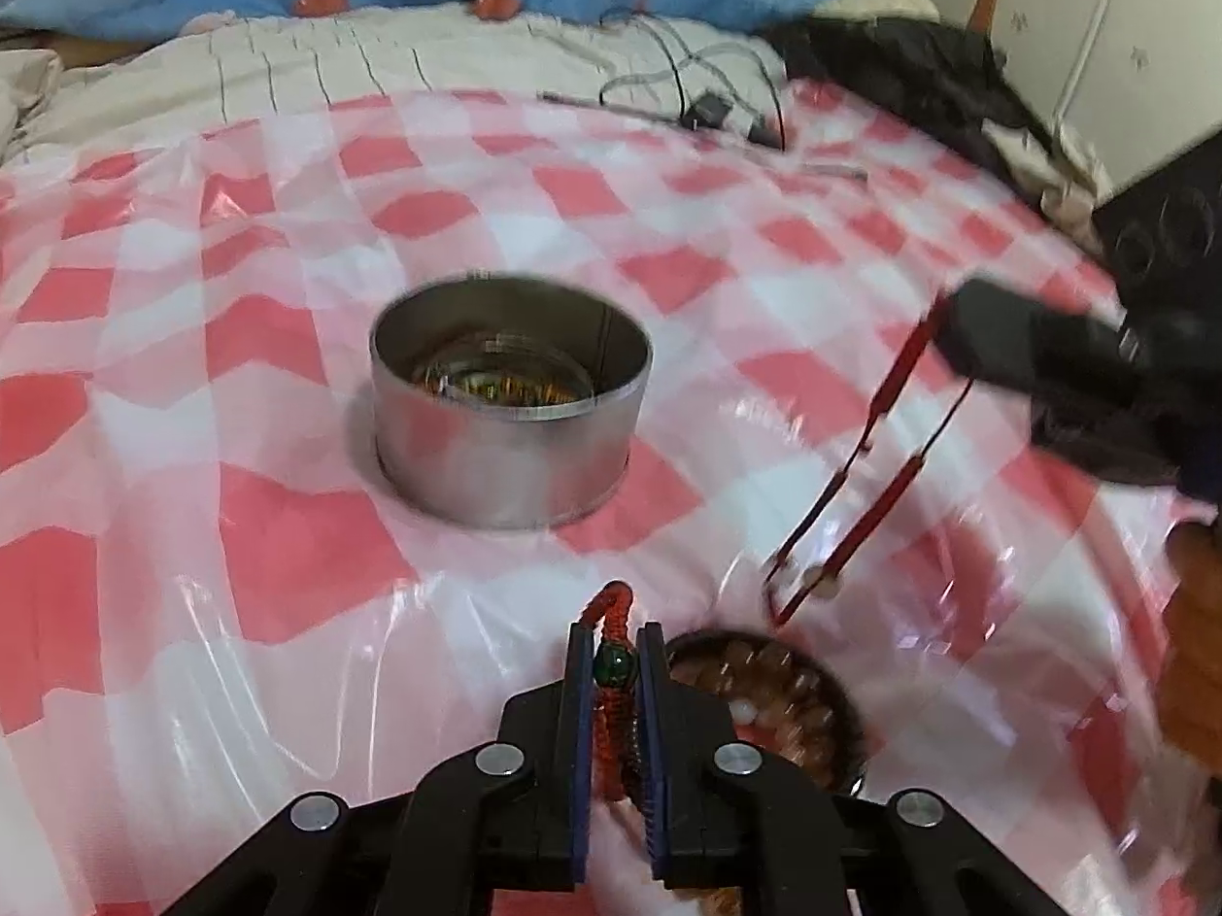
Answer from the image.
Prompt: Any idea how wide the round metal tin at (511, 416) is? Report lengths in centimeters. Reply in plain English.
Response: Measured across, the round metal tin at (511, 416) comes to 9cm.

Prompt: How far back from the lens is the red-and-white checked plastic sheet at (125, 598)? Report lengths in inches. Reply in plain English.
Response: The red-and-white checked plastic sheet at (125, 598) sits 5in from the camera.

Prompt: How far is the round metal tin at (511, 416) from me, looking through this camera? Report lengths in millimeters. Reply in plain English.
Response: The camera is separated from the round metal tin at (511, 416) by 167mm.

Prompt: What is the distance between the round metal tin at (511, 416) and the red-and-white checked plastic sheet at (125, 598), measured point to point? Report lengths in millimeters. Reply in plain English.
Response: The segment joining the round metal tin at (511, 416) and the red-and-white checked plastic sheet at (125, 598) has a length of 123mm.

